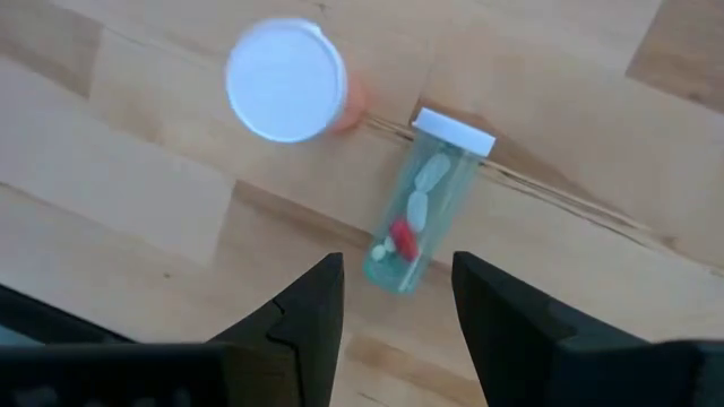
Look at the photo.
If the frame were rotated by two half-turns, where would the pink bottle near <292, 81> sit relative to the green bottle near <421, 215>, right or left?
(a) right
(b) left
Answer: b
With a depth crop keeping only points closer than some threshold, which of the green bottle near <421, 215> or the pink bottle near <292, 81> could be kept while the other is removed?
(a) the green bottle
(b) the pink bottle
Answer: b
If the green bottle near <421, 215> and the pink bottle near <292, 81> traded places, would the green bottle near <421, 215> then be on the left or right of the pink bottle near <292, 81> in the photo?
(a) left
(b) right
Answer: a
